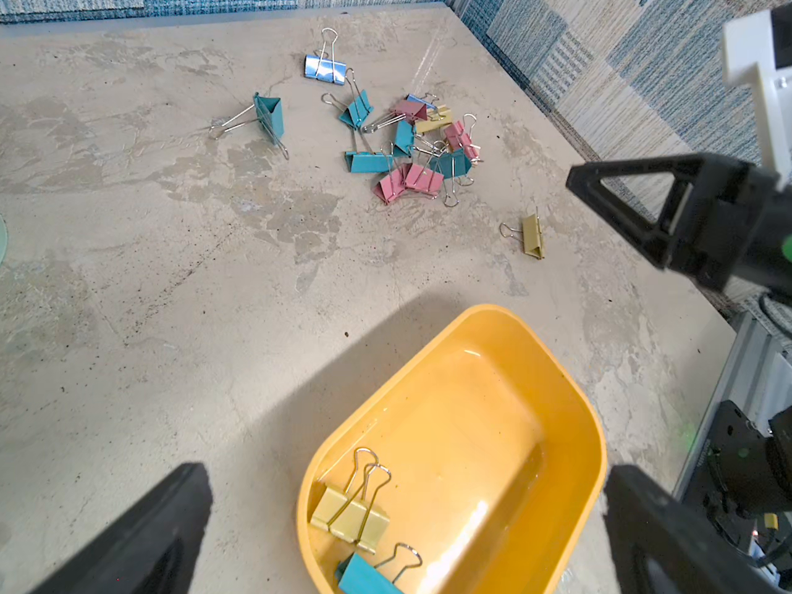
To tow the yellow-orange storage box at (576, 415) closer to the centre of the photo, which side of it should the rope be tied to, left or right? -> left
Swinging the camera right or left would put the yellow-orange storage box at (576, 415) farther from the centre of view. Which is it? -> left
